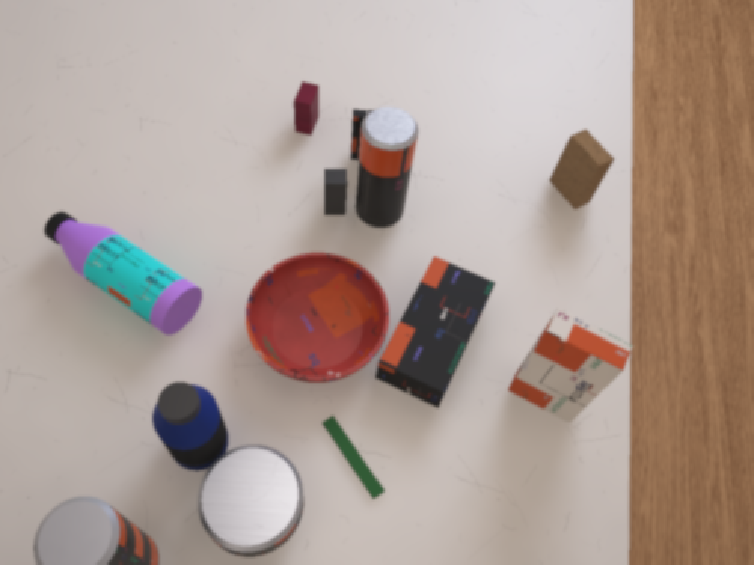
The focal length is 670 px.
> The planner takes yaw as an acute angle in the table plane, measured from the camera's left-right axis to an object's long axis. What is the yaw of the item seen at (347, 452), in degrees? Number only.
54
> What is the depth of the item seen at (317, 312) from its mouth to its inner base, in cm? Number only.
2.9
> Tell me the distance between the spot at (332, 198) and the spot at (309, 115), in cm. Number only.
11.6
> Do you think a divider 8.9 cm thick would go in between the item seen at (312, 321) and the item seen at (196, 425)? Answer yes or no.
no
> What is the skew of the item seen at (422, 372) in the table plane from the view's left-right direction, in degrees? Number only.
64
